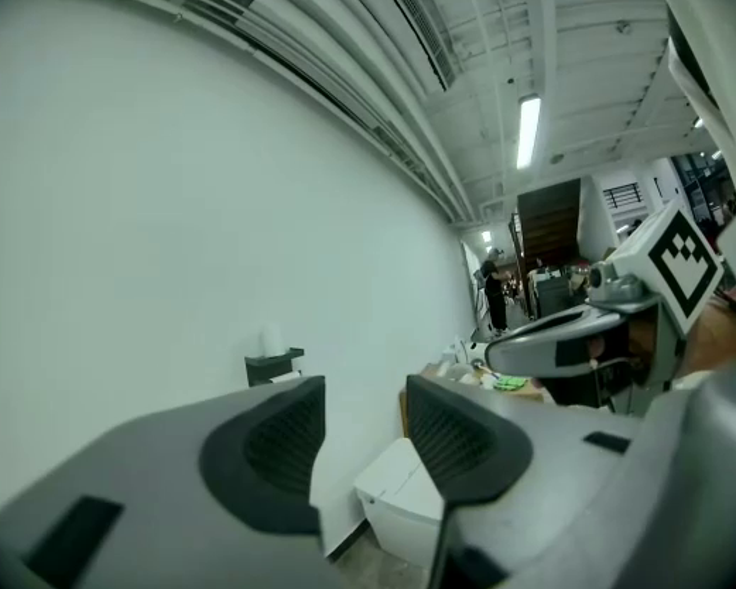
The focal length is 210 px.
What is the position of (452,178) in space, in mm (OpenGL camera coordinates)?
(951, 1275, -2075)

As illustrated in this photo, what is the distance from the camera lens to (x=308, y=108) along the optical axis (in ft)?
3.16

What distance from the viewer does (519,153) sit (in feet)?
5.36

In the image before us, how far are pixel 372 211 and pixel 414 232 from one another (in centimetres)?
74.8

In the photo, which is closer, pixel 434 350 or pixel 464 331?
pixel 434 350

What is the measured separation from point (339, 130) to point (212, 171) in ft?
3.37

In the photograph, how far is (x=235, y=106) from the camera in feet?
1.93

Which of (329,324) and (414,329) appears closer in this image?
(329,324)

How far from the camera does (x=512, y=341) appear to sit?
15.0 cm

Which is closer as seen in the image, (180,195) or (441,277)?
(180,195)

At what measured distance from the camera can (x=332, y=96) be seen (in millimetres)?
1034

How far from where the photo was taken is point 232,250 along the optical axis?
23.15 inches

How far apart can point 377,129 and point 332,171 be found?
766 millimetres

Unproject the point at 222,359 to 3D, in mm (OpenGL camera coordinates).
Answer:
(-407, -190, -525)

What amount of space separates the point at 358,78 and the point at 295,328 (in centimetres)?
133.2

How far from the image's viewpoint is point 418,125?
1283 millimetres

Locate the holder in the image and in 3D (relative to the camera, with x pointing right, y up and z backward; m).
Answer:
[274, 363], at (-0.281, -0.214, -0.607)

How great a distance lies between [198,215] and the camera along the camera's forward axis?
50.2 cm
